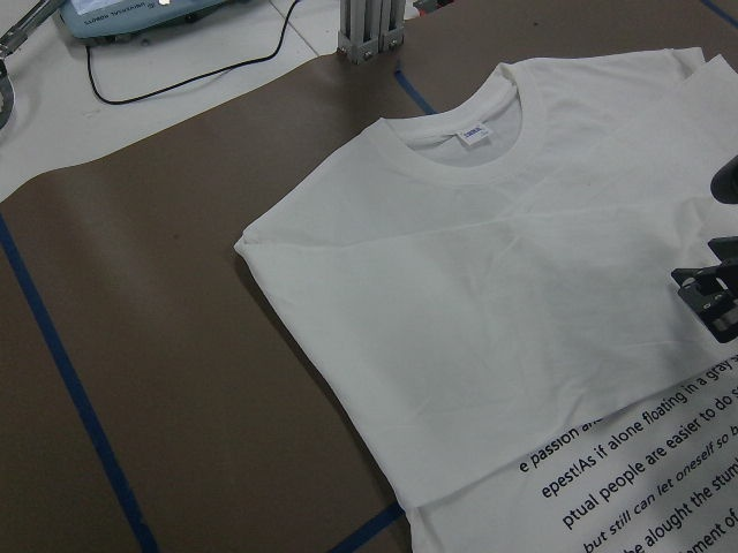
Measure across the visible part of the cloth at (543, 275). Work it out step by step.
Actual span ~ 32.3 cm
Edges: (459, 106), (611, 413)
Span in the image = sqrt((611 - 459)**2 + (413 - 106)**2) = 343 px
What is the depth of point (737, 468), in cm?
39.7
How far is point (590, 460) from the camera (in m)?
0.393
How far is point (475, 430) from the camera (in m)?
0.399
